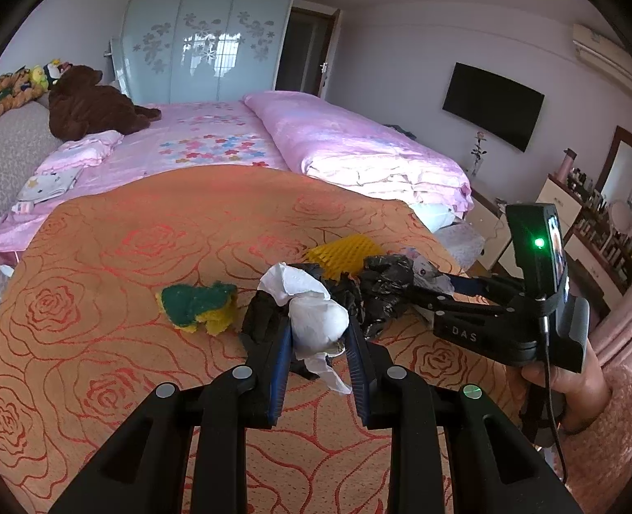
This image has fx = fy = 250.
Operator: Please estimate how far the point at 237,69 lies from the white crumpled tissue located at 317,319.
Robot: The distance is about 3.65 metres.
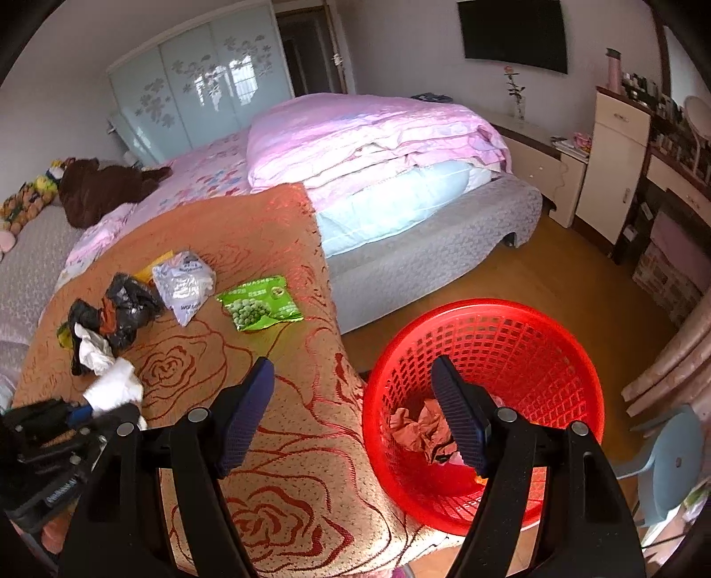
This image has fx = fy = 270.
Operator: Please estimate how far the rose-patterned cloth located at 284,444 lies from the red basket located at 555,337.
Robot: The distance is about 0.24 metres.
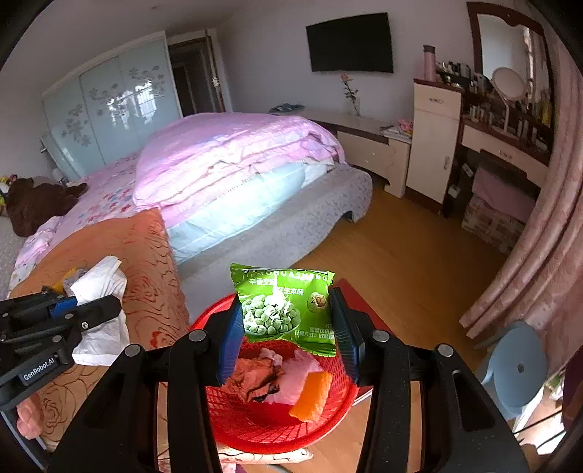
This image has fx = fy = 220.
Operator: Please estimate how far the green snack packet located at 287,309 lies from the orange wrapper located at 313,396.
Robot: The distance is about 0.22 metres.
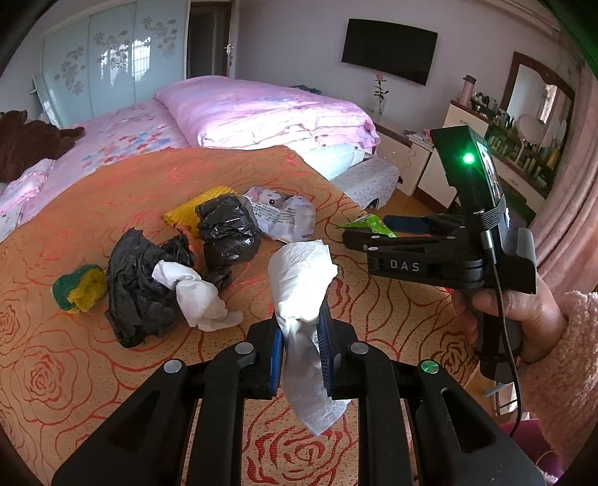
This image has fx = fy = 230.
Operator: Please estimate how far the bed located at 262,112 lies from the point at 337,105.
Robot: The distance is about 0.37 metres.
